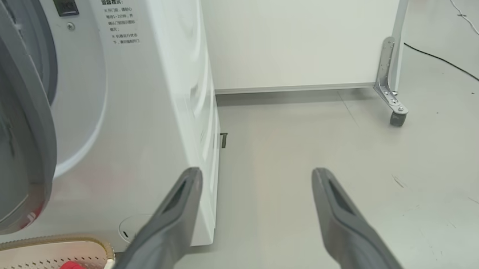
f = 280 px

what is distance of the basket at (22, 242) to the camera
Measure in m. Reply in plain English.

Judging by eye, the basket at (22, 242) is 0.416 m from the camera.

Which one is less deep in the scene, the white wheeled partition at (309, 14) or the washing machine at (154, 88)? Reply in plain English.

For the white wheeled partition at (309, 14) versus the washing machine at (154, 88), closer to the camera is the washing machine.

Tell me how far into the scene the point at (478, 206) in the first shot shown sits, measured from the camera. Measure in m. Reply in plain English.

The camera sees the point at (478, 206) in the first shot shown at a depth of 0.574 m.

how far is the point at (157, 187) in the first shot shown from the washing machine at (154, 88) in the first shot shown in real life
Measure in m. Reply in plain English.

As the crow flies, the washing machine at (154, 88) in the first shot shown to the point at (157, 187) in the first shot shown is 0.161 m.

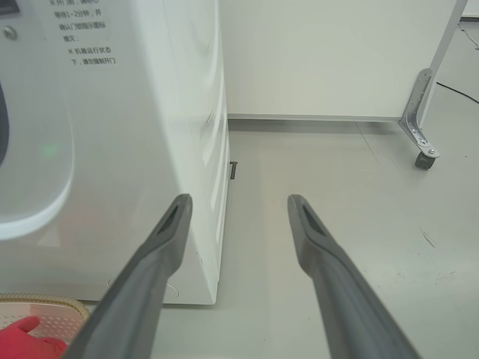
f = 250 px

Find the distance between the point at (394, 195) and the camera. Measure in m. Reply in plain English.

In this image, the depth of the point at (394, 195) is roughly 0.616 m.

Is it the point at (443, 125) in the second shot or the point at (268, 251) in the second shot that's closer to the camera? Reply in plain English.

In the depth comparison of the point at (443, 125) in the second shot and the point at (268, 251) in the second shot, the closer one is the point at (268, 251) in the second shot.

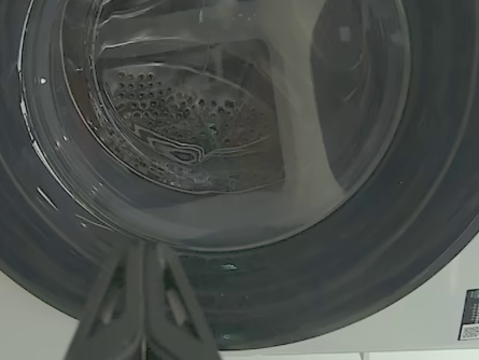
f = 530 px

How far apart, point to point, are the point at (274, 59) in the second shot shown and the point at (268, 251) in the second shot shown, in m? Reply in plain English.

Going straight from the point at (274, 59) in the second shot shown to the point at (268, 251) in the second shot shown covers 0.495 m.

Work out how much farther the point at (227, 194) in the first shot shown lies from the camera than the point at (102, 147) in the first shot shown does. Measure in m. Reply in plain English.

Measured from the camera, the point at (227, 194) in the first shot shown sits behind the point at (102, 147) in the first shot shown by 0.287 m.

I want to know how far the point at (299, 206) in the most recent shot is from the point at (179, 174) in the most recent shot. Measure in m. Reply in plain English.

The 3D distance between the point at (299, 206) in the most recent shot and the point at (179, 174) in the most recent shot comes to 0.104 m.

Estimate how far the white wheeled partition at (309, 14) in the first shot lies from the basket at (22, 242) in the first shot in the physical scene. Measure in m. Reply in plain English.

The white wheeled partition at (309, 14) in the first shot lies at a distance from the basket at (22, 242) in the first shot of about 0.822 m.

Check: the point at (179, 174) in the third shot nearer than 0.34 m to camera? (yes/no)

no

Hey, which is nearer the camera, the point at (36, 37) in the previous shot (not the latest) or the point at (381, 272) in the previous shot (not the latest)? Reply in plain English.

Between the point at (36, 37) in the previous shot (not the latest) and the point at (381, 272) in the previous shot (not the latest), the one that comes first in depth is the point at (36, 37) in the previous shot (not the latest).

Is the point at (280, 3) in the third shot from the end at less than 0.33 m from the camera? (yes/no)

no

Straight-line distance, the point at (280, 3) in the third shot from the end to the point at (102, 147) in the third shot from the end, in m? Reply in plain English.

Going straight from the point at (280, 3) in the third shot from the end to the point at (102, 147) in the third shot from the end covers 0.635 m.

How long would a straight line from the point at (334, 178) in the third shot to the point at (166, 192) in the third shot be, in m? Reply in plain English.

The segment joining the point at (334, 178) in the third shot and the point at (166, 192) in the third shot has a length of 0.139 m.

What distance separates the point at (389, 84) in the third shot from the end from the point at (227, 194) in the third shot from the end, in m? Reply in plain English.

Straight-line distance, the point at (389, 84) in the third shot from the end to the point at (227, 194) in the third shot from the end: 0.657 m.

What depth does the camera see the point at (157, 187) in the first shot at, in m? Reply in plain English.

Looking through the camera, the point at (157, 187) in the first shot is about 0.416 m away.

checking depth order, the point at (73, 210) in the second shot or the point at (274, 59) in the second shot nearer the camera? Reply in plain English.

Measured from the camera, the closer of the point at (73, 210) in the second shot and the point at (274, 59) in the second shot is the point at (73, 210) in the second shot.

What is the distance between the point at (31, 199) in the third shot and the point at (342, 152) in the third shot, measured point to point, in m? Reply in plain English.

distance from the point at (31, 199) in the third shot to the point at (342, 152) in the third shot is roughly 0.244 m

